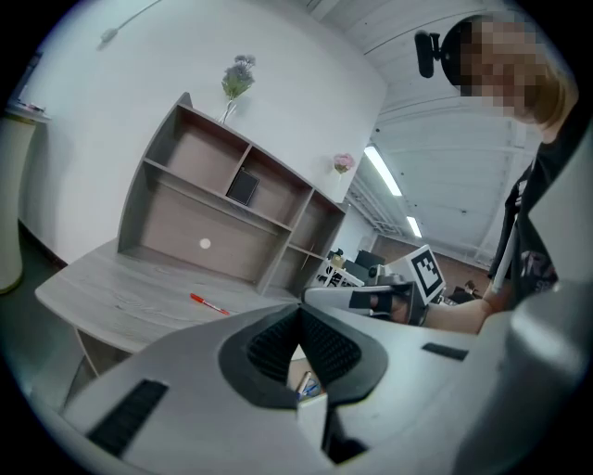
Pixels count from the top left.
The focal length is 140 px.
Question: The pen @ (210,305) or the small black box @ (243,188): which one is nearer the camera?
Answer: the pen

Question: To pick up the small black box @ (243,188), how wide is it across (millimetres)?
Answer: 85mm

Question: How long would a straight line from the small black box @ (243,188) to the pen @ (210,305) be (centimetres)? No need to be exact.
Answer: 40cm

